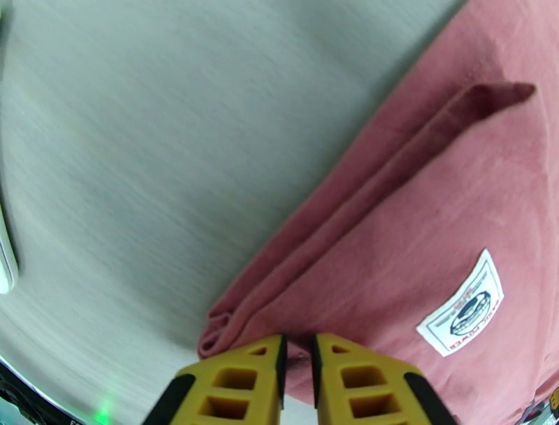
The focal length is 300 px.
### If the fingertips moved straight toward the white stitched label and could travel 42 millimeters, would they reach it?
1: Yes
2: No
2

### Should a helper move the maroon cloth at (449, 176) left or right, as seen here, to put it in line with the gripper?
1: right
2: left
2

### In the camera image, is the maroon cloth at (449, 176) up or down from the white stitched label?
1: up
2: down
1

